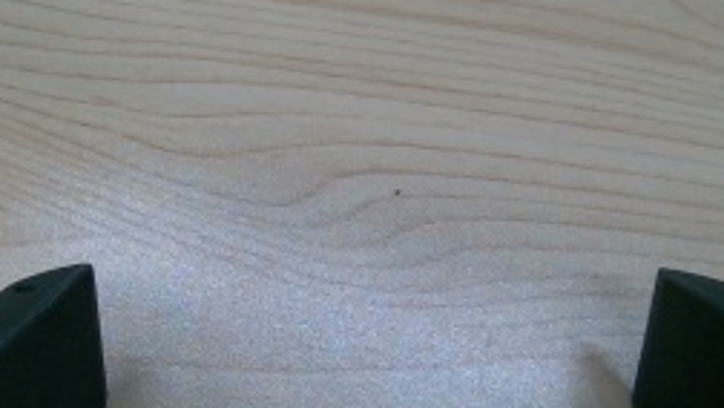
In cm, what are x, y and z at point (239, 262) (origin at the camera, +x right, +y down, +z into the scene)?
(-2.6, 1.3, 13.2)

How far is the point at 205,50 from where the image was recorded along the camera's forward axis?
0.536 ft

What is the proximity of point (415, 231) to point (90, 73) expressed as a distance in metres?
0.091

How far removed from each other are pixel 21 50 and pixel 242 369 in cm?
10.4

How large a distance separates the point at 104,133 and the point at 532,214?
0.102 meters

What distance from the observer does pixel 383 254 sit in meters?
0.137

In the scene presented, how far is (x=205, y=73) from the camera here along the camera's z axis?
15.9 centimetres

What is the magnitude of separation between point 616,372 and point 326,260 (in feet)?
0.208

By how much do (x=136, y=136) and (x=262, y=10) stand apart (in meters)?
0.052

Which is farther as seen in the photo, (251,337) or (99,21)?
(99,21)

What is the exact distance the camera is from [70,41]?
0.527ft

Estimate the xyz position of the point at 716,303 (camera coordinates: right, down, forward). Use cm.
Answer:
(4.6, 1.3, 8.4)

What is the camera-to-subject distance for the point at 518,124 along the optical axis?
160 millimetres

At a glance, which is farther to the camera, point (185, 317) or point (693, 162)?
point (693, 162)

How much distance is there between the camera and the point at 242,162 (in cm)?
14.6

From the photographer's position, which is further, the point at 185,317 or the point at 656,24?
the point at 656,24

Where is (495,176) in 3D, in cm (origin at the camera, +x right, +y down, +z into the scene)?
(3.1, -0.6, 15.1)

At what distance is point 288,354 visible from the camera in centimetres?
12.2

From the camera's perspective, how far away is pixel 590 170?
15.4 centimetres

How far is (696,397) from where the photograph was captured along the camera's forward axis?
8.7 centimetres

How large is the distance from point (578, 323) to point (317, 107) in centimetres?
7.8
